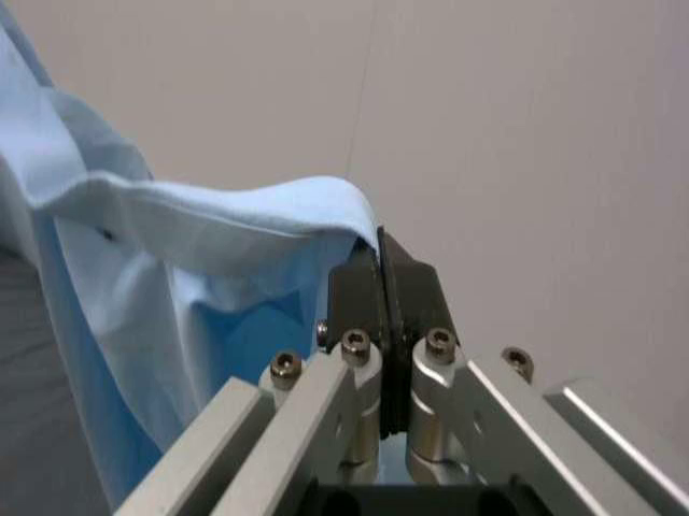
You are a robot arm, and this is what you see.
The scene depth at pixel (542, 127) is forty-nine centimetres.
The distance from the camera to pixel (182, 145) is ninety centimetres.
Pixel (537, 331) sits fifty-eight centimetres from the camera.
